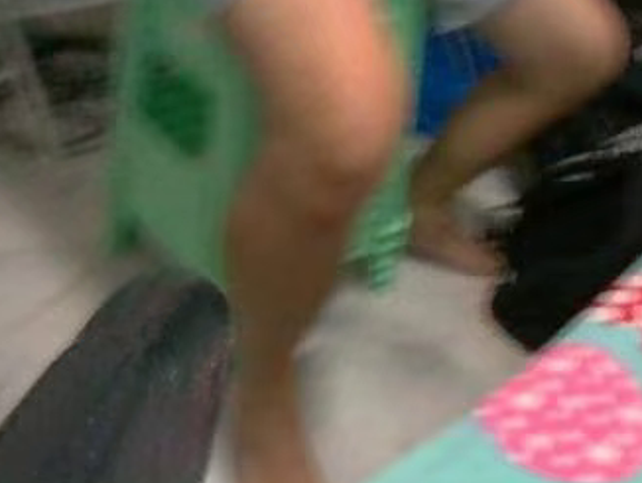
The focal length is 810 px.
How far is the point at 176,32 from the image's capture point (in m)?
0.96

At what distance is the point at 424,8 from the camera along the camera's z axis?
3.124ft

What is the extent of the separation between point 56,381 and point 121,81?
1038 mm

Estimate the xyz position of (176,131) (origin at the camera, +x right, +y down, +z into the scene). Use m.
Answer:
(-0.174, -0.134, 1.022)

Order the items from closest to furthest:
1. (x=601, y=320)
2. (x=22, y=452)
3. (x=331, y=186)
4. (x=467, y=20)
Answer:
(x=22, y=452), (x=601, y=320), (x=331, y=186), (x=467, y=20)

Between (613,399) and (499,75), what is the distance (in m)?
0.56

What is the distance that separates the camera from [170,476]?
8.1 centimetres

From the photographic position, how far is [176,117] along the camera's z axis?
1.02 meters

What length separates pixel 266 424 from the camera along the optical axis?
908 millimetres

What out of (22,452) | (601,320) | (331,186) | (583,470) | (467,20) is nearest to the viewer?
(22,452)

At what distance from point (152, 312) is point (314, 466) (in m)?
0.90

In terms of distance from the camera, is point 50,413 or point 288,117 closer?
point 50,413

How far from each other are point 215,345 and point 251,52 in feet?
1.99

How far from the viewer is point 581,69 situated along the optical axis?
912mm

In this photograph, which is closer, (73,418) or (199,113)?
(73,418)

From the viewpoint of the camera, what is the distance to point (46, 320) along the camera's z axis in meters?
1.09

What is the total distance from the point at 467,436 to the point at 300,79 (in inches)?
12.51

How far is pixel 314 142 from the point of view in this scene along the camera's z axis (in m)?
0.65

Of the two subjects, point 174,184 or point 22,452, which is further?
point 174,184

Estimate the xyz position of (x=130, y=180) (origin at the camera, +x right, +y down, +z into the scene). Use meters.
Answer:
(-0.250, -0.079, 1.118)

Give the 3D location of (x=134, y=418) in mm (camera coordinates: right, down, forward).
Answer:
(-16, 15, 71)

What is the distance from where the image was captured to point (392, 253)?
1.14m

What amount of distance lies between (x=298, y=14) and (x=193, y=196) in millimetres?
389
